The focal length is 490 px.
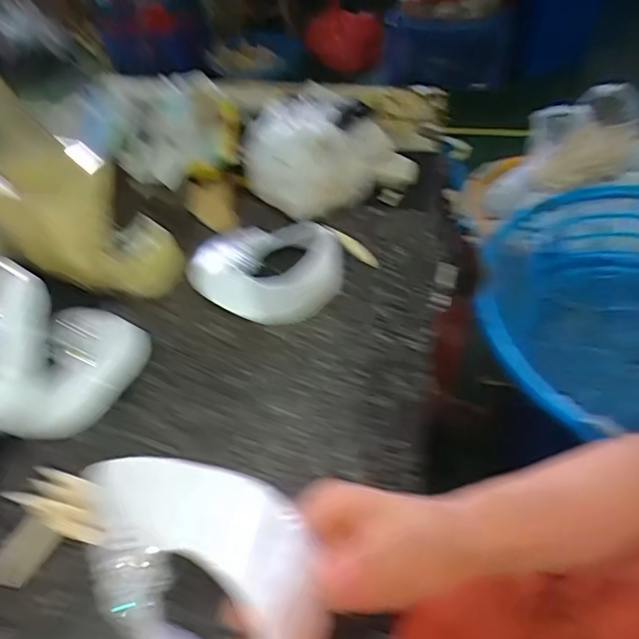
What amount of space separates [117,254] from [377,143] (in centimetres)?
35.3

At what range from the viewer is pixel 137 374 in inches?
18.45

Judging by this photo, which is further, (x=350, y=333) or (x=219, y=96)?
(x=219, y=96)

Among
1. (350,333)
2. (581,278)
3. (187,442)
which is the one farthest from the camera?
(581,278)

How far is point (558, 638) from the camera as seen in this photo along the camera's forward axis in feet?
1.285

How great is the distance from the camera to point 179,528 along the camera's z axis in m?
0.240

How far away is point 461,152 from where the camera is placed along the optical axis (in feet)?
3.007

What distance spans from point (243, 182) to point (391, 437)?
1.385ft

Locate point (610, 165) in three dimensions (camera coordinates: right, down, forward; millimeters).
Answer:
(699, -370, 1175)

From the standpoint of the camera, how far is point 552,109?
42.62 inches

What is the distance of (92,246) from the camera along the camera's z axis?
1.713ft

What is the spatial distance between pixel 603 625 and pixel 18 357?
1.659 feet

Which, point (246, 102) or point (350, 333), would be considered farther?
point (246, 102)

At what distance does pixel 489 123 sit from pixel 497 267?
1100mm

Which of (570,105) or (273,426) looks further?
(570,105)

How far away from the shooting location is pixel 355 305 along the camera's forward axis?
51.2cm

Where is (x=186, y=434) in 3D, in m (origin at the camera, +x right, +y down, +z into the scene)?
(-0.116, 0.101, 0.429)

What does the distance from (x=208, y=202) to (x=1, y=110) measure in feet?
0.761

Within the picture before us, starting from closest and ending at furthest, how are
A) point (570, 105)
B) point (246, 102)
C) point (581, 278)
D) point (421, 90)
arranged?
point (421, 90)
point (246, 102)
point (581, 278)
point (570, 105)

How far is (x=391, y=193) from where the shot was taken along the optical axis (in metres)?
0.640

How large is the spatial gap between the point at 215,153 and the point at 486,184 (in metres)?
0.788

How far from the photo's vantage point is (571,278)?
2.734ft

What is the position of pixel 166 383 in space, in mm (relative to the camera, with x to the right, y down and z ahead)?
(-146, 61, 466)
